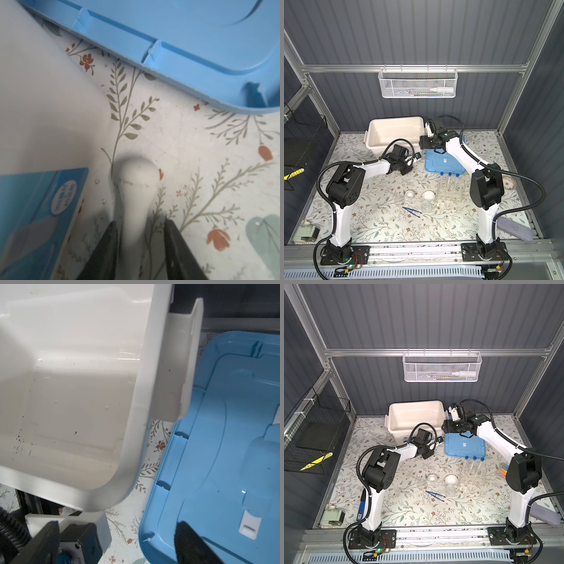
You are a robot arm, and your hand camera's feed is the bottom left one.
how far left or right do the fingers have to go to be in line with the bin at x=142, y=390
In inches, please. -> Right: 0.7 inches.
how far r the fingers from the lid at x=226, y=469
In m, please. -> 0.203 meters.
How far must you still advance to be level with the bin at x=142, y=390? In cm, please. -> 5.6 centimeters.
